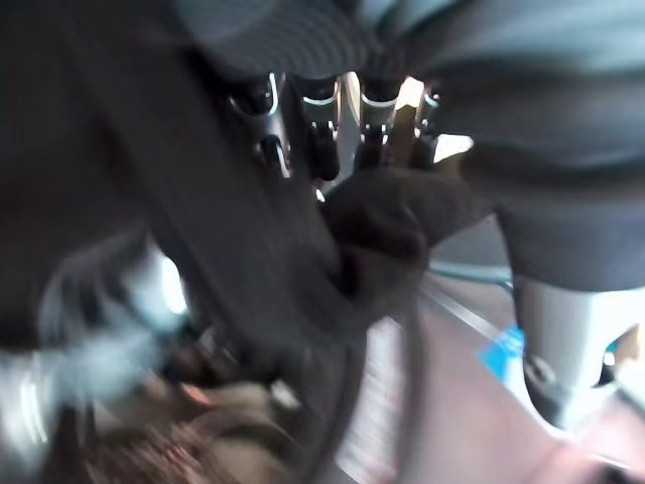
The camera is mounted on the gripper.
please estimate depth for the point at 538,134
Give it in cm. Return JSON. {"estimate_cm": 6.1}
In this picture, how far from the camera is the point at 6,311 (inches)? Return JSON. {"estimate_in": 5.2}
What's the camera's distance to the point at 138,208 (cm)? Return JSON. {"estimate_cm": 10.2}
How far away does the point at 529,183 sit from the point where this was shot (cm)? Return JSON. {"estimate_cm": 7.4}
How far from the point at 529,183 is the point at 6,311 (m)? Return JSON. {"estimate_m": 0.196}
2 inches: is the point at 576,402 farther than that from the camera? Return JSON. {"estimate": true}
